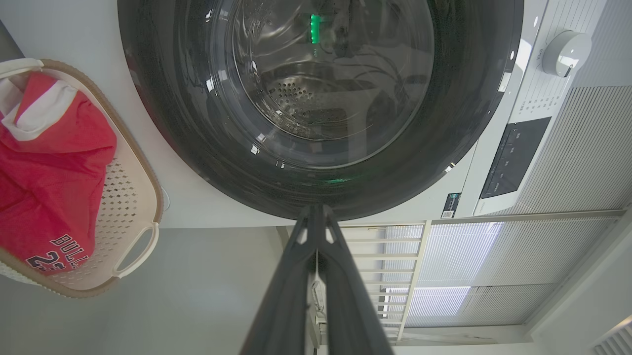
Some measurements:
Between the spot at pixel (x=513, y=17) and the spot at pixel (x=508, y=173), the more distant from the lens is the spot at pixel (x=508, y=173).
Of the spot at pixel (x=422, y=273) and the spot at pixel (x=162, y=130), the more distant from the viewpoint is the spot at pixel (x=422, y=273).
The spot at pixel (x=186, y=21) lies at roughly 28.5 centimetres from the camera.
